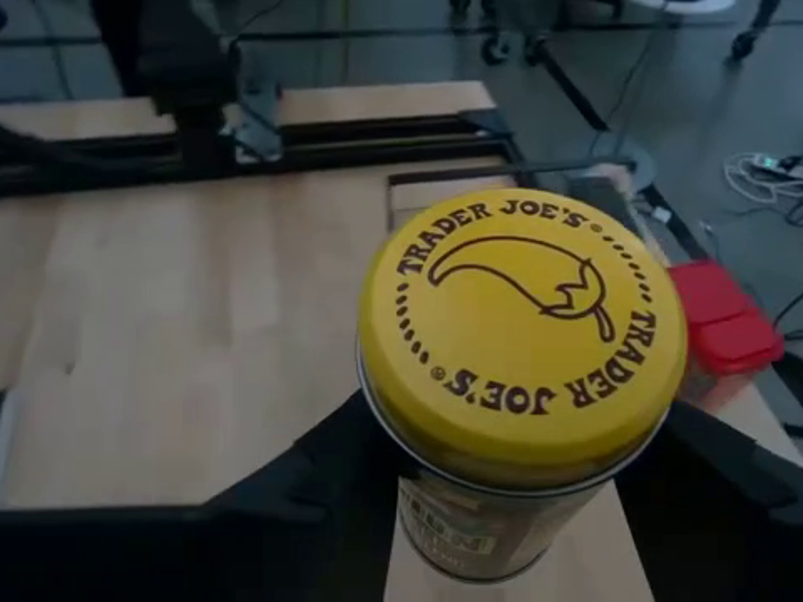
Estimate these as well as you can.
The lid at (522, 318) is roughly 45 millimeters across.
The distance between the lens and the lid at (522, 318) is 75 millimeters.
